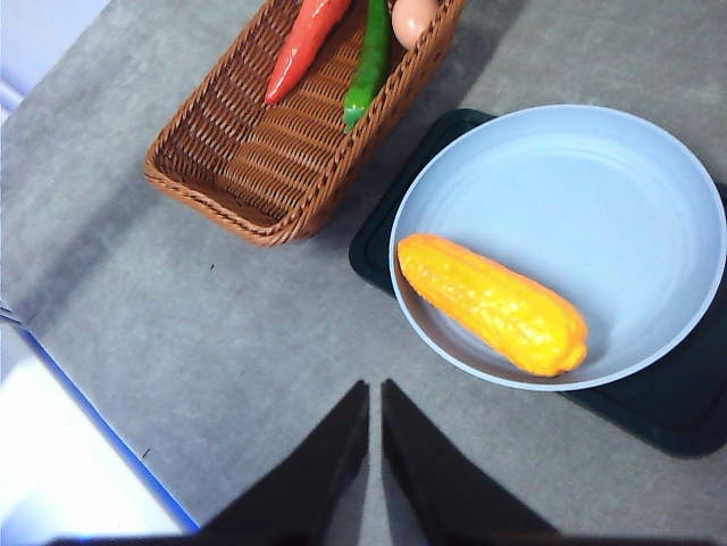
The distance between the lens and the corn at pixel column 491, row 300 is 29.4 centimeters.
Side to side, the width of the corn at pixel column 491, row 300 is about 4.5 centimeters.
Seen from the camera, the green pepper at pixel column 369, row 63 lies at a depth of 42.8 centimeters.
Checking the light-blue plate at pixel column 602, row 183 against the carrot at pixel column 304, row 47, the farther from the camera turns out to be the carrot.
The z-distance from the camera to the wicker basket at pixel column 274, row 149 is 46.7 centimeters.
